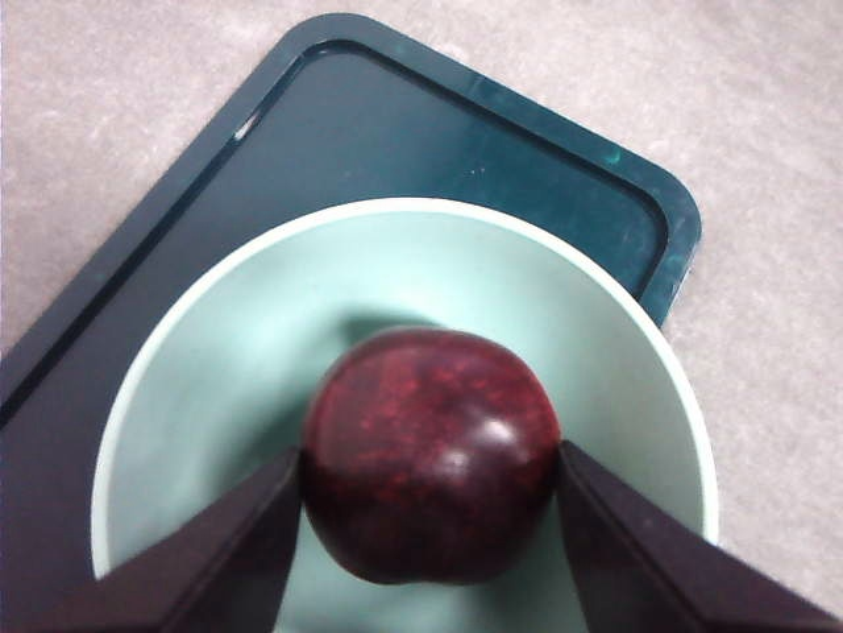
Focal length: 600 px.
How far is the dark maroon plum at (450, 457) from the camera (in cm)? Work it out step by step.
Physical size ≈ 4.8 cm
Opposite edges: (304, 450), (554, 463)
Size in the image = √((554 − 304)² + (463 − 450)²) = 250 px
Depth = focal length × physical size / size in the image = 600 × 4.8 / 250 = 11.5 cm
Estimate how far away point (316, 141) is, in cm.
20.9
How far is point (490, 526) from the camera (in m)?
0.107
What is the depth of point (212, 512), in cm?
9.4
